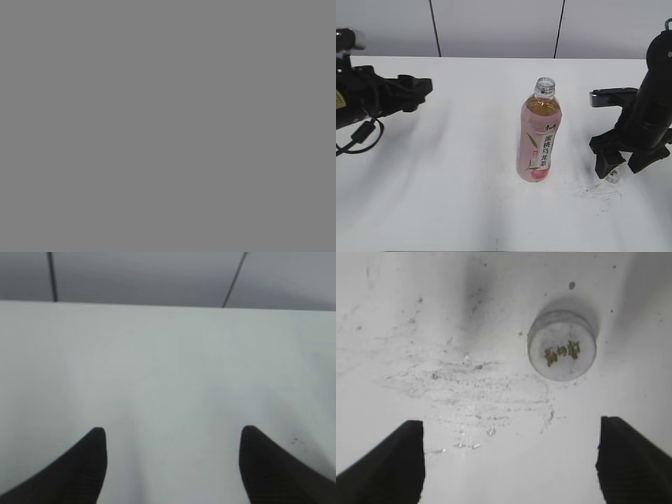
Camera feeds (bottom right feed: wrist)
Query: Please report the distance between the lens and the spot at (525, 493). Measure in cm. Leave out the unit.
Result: 20.0
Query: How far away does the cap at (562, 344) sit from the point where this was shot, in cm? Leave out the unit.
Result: 14.2
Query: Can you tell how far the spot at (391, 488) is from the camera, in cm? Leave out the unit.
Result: 9.4
